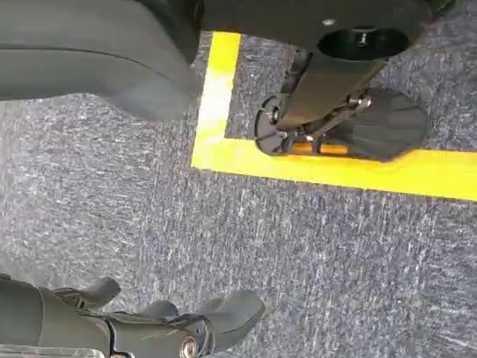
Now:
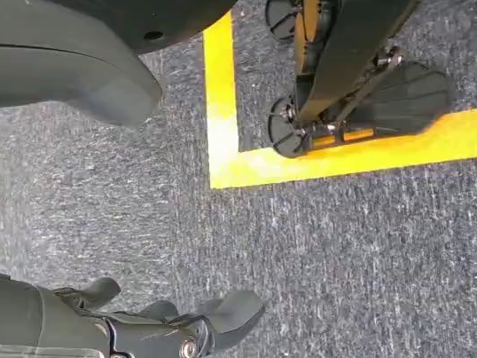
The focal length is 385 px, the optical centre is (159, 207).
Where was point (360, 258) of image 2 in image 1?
[307, 262]
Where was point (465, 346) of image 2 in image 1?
[373, 357]
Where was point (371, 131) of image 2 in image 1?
[346, 149]
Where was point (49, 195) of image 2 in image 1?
[37, 136]
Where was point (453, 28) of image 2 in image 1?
[446, 68]
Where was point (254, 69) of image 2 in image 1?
[257, 59]
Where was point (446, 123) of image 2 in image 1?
[413, 157]
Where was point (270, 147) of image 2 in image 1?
[253, 141]
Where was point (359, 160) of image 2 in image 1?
[329, 173]
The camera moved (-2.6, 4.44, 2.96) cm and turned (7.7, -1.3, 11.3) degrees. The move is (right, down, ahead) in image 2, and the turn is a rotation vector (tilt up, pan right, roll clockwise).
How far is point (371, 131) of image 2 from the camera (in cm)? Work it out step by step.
In image 1: (346, 149)
Lens distortion: small
Without the rotation = (346, 149) rotated by (-7.7, 1.3, -11.3) degrees = (344, 165)
Shift in y = 165 - 131 = 34 px
Pixels from centre = 165 - 207 = -42 px
Depth = (focal length * move down - pixels from centre * move ahead) / shift = (385 * 4.44 - (-42) * 2.96) / 34 = (1709.4 - (-124.32)) / 34 = 1833.72 / 34 = 53.9 cm
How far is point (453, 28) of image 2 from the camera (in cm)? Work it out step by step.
In image 1: (446, 68)
Lens distortion: small
Without the rotation = (446, 68) rotated by (-7.7, 1.3, -11.3) degrees = (419, 70)
Shift in y = 70 - 28 = 42 px
Pixels from centre = 70 - 207 = -137 px
Depth = (focal length * move down - pixels from centre * move ahead) / shift = (385 * 4.44 - (-137) * 2.96) / 42 = (1709.4 - (-405.52)) / 42 = 2114.92 / 42 = 50.4 cm
